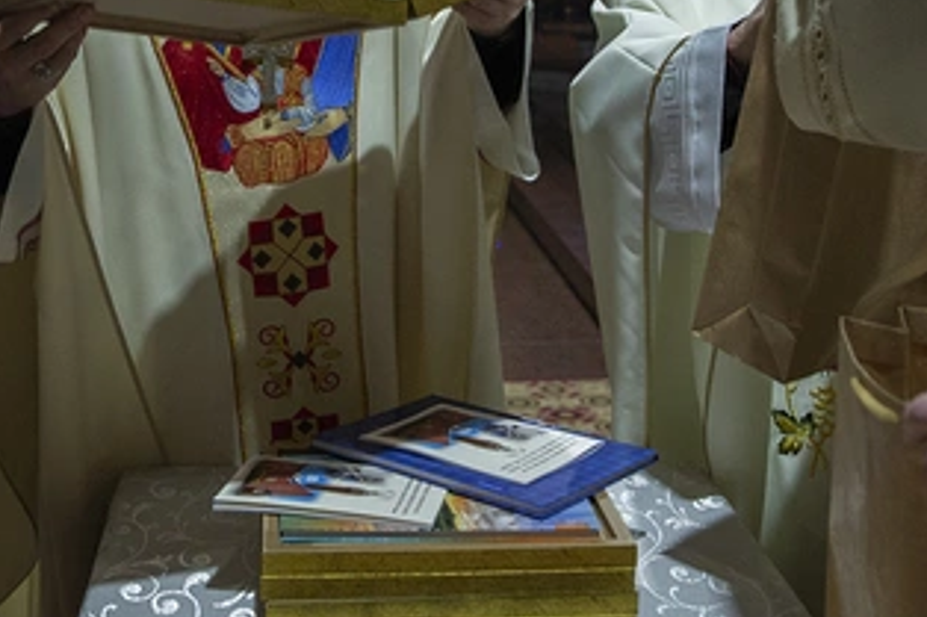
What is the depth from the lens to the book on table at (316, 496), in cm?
155.4
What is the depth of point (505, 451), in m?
1.648
